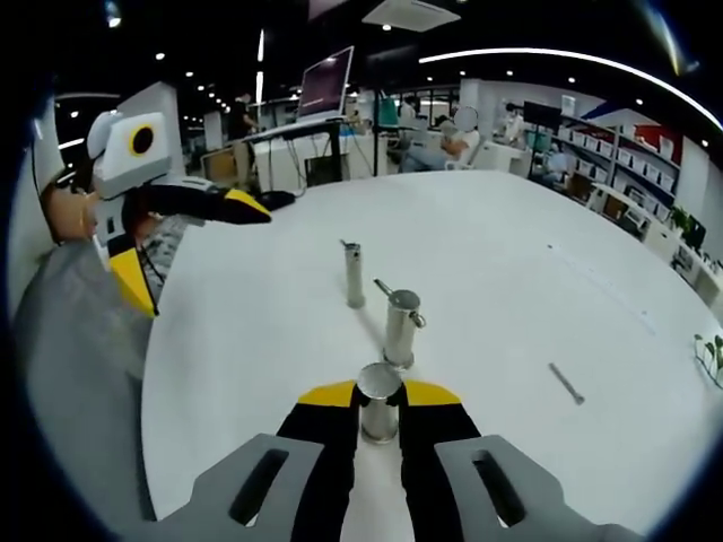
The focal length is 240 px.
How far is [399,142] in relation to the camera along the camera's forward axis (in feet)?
9.210

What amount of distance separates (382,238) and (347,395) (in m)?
0.271

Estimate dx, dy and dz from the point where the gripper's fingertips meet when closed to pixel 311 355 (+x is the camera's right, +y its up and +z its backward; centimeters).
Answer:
(-5.5, -0.4, -5.9)

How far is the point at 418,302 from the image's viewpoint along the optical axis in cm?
14.2

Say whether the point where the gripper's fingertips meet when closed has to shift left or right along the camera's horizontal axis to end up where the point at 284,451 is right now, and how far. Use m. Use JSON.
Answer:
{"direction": "left", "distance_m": 0.029}

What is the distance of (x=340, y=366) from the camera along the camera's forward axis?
177mm

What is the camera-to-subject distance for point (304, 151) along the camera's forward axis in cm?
175.5

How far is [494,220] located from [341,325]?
1.185 ft

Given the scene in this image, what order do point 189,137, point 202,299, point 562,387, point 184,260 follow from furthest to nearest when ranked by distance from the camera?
point 189,137
point 184,260
point 202,299
point 562,387

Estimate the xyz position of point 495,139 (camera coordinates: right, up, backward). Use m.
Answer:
(2.354, 2.619, -3.632)

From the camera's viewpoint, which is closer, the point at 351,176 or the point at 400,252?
the point at 400,252

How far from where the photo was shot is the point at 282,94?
154.10 inches

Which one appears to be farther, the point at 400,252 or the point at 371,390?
the point at 400,252

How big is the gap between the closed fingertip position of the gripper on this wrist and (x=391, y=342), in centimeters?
3.8

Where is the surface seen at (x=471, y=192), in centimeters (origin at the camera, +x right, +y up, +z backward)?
(25.4, 21.3, -55.4)

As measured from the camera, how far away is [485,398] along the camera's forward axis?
14.8cm

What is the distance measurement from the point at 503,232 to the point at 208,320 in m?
0.453

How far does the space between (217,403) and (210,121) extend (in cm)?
594.1

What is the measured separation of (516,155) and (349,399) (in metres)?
4.030

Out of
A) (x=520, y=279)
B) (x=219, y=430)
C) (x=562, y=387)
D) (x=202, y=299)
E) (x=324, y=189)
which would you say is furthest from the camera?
(x=324, y=189)

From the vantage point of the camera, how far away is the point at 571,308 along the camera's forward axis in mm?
215

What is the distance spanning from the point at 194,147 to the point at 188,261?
552.9cm

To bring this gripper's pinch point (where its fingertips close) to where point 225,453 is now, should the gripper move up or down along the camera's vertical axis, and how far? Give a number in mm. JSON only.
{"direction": "down", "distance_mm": 62}

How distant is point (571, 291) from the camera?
0.786 feet

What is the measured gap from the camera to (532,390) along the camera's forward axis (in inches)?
5.75

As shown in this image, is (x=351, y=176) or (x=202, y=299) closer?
(x=202, y=299)

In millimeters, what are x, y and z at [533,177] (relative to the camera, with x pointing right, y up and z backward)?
(2667, 1620, -3081)
